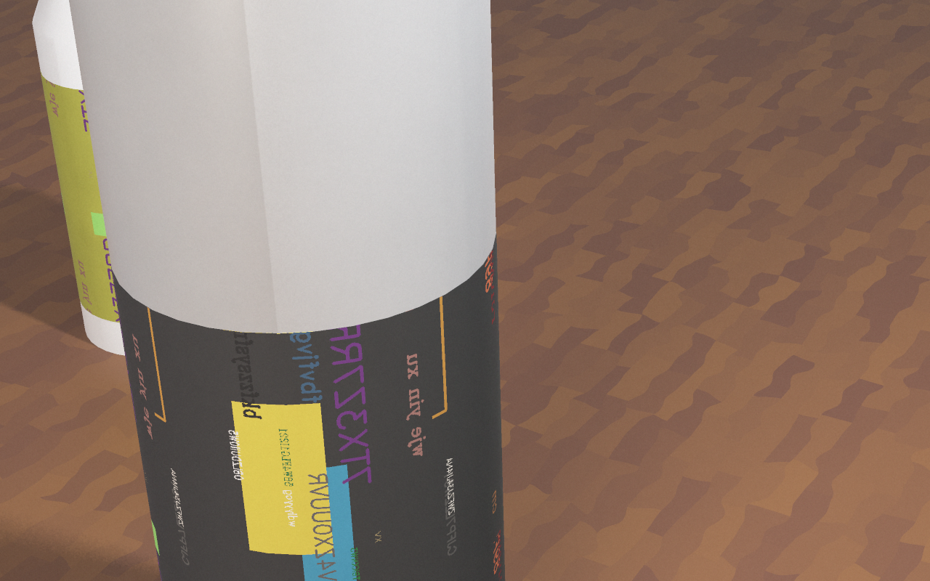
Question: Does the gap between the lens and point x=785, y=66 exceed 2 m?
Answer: no

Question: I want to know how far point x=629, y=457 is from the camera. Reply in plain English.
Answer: Roughly 0.55 m.

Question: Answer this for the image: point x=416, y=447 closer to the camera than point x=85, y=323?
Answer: yes

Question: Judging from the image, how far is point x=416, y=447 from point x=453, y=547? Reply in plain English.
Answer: Roughly 0.03 m.

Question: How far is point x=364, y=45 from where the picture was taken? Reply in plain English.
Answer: 0.30 m or so.

